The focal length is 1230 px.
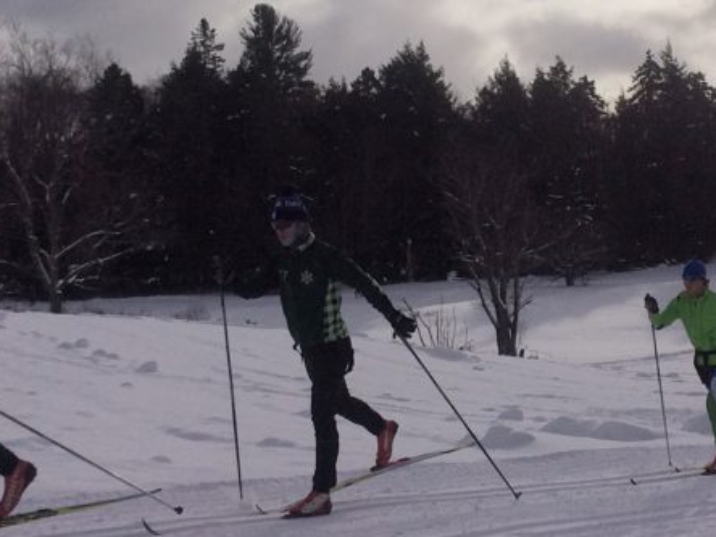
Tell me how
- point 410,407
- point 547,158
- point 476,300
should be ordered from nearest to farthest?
point 410,407 < point 476,300 < point 547,158

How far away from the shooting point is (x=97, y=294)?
48.9 m

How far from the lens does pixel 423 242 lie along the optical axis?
52.3 meters

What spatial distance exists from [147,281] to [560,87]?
76.4 ft

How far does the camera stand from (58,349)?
14.3m

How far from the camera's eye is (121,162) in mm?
47520

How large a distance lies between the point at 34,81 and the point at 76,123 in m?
1.69

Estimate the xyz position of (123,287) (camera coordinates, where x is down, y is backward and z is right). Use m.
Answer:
(0.71, -49.56, -9.24)

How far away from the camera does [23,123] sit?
117 feet

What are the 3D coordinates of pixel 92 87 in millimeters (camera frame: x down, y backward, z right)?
(-5891, -40194, -8610)

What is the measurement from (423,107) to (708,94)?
68.2 feet

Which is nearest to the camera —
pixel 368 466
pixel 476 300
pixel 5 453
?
pixel 5 453

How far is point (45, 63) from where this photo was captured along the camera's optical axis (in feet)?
122

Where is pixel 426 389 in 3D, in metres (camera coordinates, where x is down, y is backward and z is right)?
(1.49, -15.54, 0.86)

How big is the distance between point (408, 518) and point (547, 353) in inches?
1109

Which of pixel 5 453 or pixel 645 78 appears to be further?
pixel 645 78

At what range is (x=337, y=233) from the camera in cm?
5239

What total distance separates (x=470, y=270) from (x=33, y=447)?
29658 mm

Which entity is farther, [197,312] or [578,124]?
[578,124]

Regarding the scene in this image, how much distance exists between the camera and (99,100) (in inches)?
1640

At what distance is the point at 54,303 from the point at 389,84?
2634cm

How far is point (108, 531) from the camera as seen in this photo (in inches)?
277

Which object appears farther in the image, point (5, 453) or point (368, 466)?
point (368, 466)
